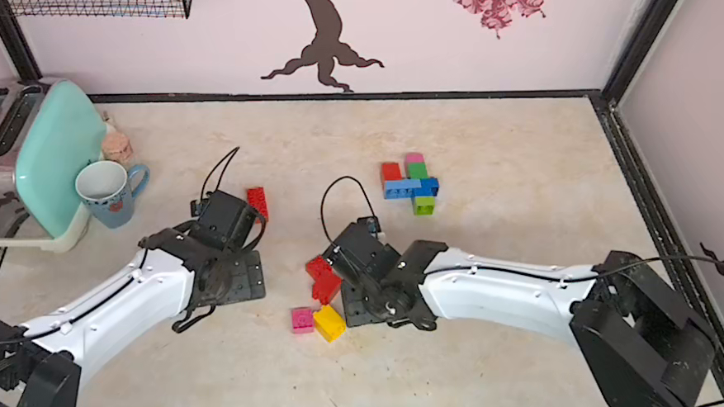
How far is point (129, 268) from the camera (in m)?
0.584
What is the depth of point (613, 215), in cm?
105.8
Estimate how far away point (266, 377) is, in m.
0.875
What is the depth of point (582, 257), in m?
0.996
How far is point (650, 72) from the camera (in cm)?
116.8
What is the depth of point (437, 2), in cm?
112.2
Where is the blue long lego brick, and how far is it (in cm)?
(411, 187), 105.8 cm
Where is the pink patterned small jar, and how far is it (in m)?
(115, 147), 1.010 m
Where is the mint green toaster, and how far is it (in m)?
(8, 161), 0.913 m
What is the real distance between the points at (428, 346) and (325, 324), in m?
0.159
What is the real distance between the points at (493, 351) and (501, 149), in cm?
41.1
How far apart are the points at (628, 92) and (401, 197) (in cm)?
56.5
